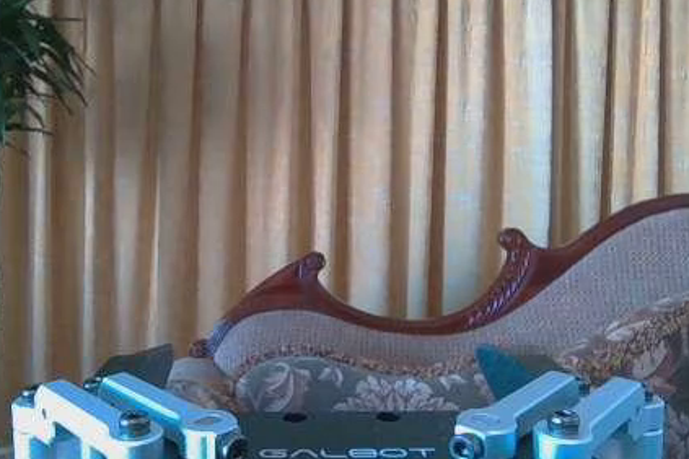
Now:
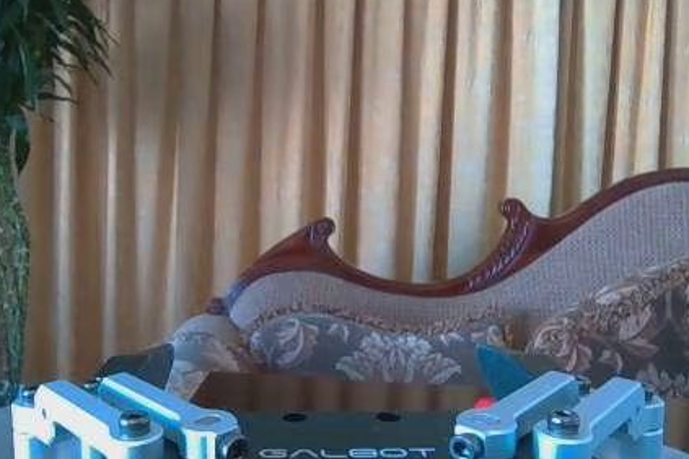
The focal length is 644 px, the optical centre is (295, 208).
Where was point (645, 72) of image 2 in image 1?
[641, 95]
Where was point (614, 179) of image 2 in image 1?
[614, 207]
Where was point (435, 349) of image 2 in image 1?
[436, 393]
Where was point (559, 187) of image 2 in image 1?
[557, 217]
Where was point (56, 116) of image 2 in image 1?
[29, 148]
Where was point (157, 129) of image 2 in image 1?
[136, 161]
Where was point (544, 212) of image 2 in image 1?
[544, 242]
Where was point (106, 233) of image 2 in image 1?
[83, 271]
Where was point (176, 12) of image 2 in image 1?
[156, 39]
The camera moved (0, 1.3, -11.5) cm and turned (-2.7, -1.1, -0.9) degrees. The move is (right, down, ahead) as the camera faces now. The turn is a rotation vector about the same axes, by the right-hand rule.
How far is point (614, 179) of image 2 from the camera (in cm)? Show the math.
In image 1: (614, 207)
Lens distortion: small
Without the rotation = (614, 207) rotated by (2.7, 1.1, 0.9) degrees = (630, 182)
Disparity in x = 630 - 614 = 16 px
Pixels from centre = 630 - 295 = 335 px
Depth = (focal length × move right - pixels from centre × move ahead) / disparity = (644 × 0 - 335 × (-11.5)) / 16 = (0 - (-3852.5)) / 16 = 3852.5 / 16 = 240.8 cm
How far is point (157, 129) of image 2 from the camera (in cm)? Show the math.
In image 1: (136, 161)
Lens distortion: small
Without the rotation = (136, 161) rotated by (2.7, 1.1, 0.9) degrees = (149, 128)
Disparity in x = 149 - 157 = -8 px, too small to triangulate
Depth by eye ≈ 250.3 cm
